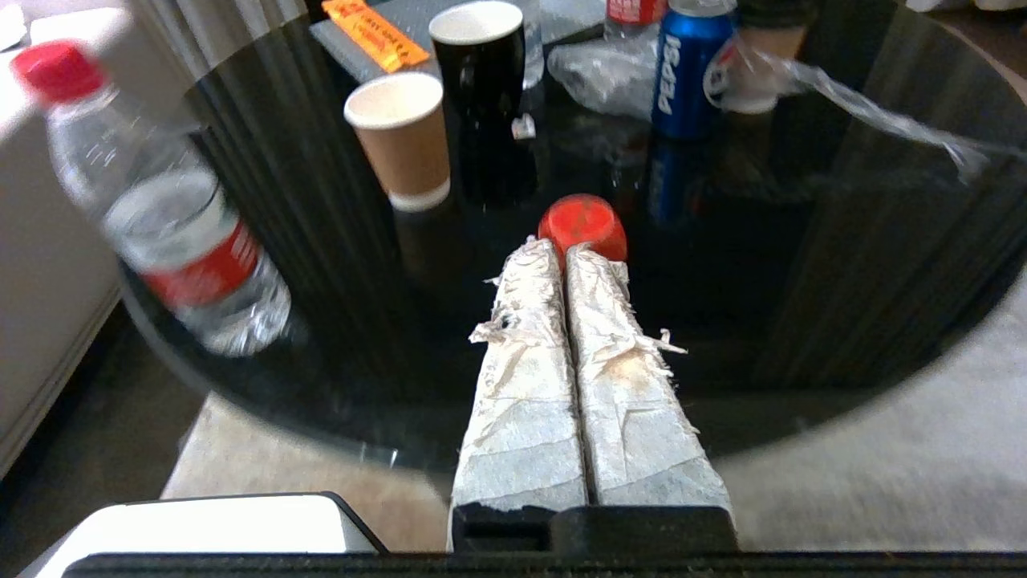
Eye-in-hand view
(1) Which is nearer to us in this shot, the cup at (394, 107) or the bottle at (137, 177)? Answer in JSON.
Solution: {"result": "bottle"}
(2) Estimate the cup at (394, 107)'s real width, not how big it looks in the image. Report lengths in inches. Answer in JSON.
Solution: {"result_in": 2.7}
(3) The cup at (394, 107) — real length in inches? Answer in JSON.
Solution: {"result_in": 4.6}
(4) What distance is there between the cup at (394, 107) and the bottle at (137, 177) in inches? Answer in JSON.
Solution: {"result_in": 7.8}
